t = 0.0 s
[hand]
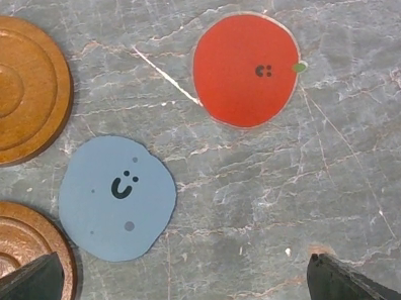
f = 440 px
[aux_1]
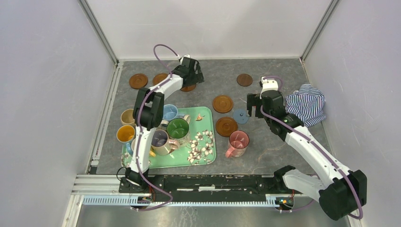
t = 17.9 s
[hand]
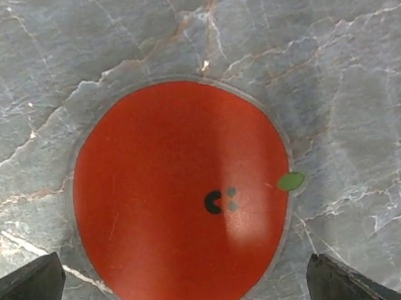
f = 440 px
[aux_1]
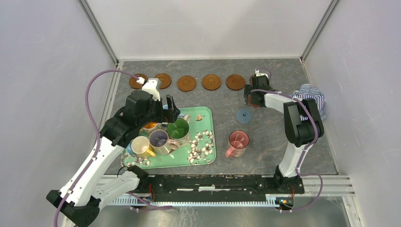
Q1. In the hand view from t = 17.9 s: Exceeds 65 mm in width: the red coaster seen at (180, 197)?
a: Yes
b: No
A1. a

